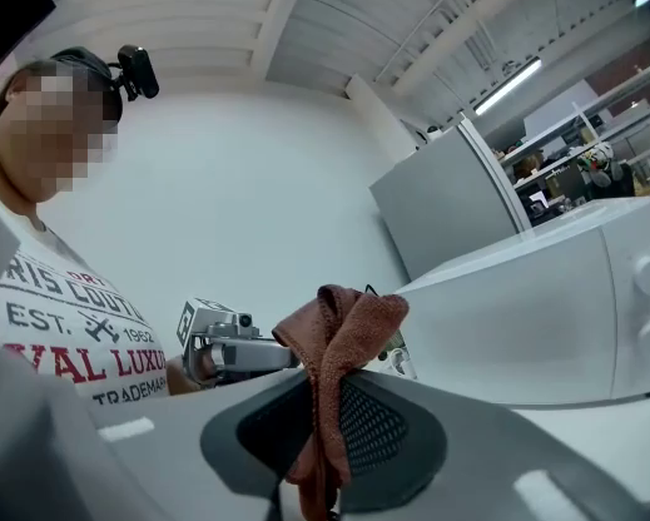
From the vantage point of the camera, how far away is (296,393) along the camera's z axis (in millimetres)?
79

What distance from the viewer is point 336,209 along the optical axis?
0.967 metres

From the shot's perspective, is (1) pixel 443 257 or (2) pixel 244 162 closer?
(1) pixel 443 257

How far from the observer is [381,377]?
0.276ft

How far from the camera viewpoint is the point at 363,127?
1478mm

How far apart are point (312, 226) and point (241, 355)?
0.743 metres

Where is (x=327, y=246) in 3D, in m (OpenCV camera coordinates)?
(0.011, -0.066, 0.862)

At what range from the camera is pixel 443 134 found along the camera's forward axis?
645mm

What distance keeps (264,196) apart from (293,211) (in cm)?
14.6

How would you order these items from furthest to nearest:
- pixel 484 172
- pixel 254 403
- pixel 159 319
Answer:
pixel 484 172
pixel 159 319
pixel 254 403

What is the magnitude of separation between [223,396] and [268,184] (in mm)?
913

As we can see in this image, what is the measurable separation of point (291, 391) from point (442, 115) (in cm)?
374.7

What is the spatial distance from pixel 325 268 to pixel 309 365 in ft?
2.375

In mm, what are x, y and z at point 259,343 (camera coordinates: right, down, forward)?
(-64, 80, 169)

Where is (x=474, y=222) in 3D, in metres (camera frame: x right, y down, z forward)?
(0.584, -0.161, 0.624)

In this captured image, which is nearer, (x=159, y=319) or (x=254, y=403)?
(x=254, y=403)

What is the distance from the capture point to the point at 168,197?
627 millimetres

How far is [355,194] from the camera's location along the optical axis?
3.532 feet

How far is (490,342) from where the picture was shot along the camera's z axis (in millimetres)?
216

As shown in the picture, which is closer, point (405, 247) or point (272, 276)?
point (272, 276)

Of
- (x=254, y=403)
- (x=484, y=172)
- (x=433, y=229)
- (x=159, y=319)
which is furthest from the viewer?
(x=433, y=229)

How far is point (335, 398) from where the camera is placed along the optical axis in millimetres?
87

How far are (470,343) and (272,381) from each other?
320 millimetres
